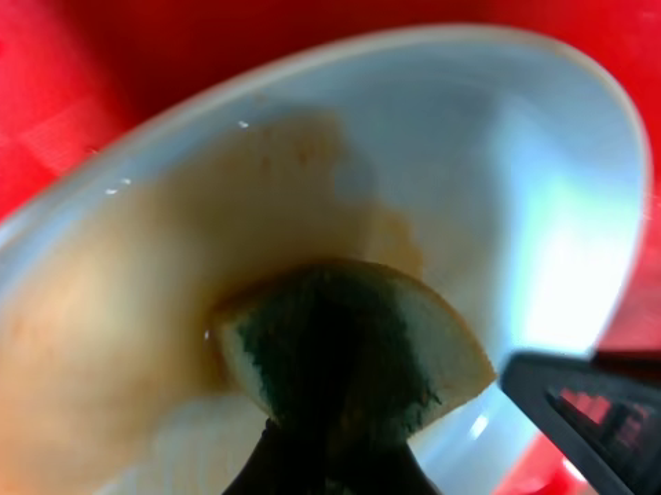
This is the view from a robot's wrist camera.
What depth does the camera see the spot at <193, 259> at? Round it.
The camera is 0.08 m from the spot at <193, 259>.

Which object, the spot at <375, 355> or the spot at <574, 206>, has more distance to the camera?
The spot at <574, 206>, it's more distant.

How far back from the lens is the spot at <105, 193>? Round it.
I'd estimate 0.07 m.

